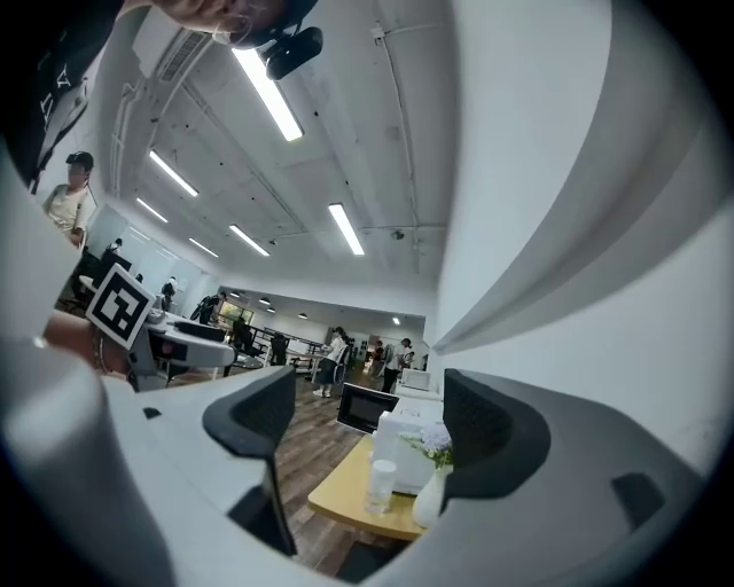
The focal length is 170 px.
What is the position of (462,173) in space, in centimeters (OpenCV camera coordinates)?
(74.5, -86.6, 108.6)

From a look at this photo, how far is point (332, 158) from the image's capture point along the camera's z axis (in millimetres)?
2046

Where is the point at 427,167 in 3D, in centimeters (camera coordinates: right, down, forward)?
(69.0, -132.9, 165.8)

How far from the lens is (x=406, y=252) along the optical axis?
11.295 feet

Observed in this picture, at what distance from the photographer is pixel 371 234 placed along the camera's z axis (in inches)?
124.68

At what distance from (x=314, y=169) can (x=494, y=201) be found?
2.561m

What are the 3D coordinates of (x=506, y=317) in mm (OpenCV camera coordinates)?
(683, 148, 699)

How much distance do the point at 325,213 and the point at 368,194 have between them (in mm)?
1113

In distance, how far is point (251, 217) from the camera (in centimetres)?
366.0

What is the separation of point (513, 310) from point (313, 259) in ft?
16.449

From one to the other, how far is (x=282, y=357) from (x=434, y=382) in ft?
10.363

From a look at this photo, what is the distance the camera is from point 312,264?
4.977 m

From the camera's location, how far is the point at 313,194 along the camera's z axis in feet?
8.952

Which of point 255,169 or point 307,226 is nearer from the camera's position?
point 255,169

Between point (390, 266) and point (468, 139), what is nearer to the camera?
point (468, 139)

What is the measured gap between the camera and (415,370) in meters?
2.363

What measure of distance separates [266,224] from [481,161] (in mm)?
4465

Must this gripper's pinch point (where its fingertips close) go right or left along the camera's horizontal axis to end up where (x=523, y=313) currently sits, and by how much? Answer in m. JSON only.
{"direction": "right", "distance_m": 0.639}

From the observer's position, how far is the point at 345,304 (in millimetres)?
4140

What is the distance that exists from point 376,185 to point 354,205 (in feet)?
2.160

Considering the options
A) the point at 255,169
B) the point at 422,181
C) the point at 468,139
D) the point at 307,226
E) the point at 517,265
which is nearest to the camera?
the point at 517,265

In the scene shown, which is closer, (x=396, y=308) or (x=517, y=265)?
(x=517, y=265)

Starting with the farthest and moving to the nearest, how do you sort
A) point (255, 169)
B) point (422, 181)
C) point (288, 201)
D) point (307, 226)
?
point (307, 226), point (288, 201), point (255, 169), point (422, 181)

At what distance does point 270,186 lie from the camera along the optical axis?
2.656 meters

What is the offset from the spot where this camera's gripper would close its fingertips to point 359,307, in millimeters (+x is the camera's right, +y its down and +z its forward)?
(-133, 445, 3917)

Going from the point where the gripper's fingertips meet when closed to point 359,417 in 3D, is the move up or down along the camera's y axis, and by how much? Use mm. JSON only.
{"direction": "down", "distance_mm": 685}

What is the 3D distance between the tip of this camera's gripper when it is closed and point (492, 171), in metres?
0.837
